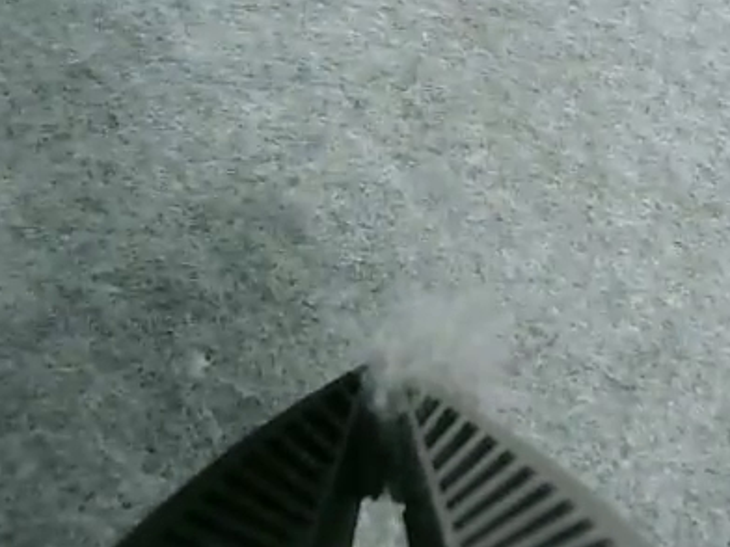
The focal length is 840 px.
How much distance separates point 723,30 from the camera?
1.020 feet

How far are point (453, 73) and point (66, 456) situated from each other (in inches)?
6.25

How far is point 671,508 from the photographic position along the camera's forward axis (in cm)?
20.3

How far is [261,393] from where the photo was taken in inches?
7.72

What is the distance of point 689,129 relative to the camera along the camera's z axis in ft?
0.910

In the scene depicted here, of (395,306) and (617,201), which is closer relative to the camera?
(395,306)

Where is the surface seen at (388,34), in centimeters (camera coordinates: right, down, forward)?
(0.7, -7.6, 26.6)

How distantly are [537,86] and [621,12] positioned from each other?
61 millimetres

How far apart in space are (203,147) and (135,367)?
2.57 inches

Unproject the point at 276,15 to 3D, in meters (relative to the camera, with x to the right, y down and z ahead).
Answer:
(-0.027, -0.079, 0.259)

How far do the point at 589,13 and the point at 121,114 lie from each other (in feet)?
0.550

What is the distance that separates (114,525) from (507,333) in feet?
0.339

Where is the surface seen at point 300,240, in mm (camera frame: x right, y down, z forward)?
(-17, -8, 219)

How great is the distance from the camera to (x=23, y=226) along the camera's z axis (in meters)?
0.206

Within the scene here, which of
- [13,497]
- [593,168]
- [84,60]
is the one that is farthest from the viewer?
[593,168]

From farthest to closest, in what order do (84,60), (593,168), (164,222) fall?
1. (593,168)
2. (84,60)
3. (164,222)

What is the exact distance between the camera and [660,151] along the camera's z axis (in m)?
0.268

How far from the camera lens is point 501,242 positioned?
0.234 meters

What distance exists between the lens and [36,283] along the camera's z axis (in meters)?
0.199

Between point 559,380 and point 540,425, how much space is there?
14 millimetres

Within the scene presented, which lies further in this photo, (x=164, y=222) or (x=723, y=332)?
(x=723, y=332)

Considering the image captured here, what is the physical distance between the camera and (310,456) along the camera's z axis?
0.353ft

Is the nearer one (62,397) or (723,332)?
(62,397)
